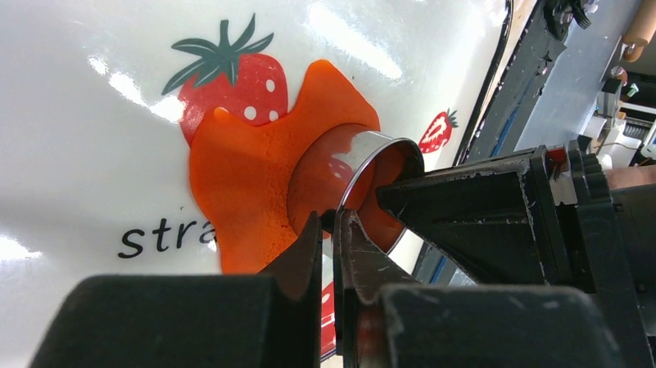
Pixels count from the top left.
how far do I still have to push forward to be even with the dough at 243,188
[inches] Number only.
0.2
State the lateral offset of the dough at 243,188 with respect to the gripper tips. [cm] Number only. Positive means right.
-3.7
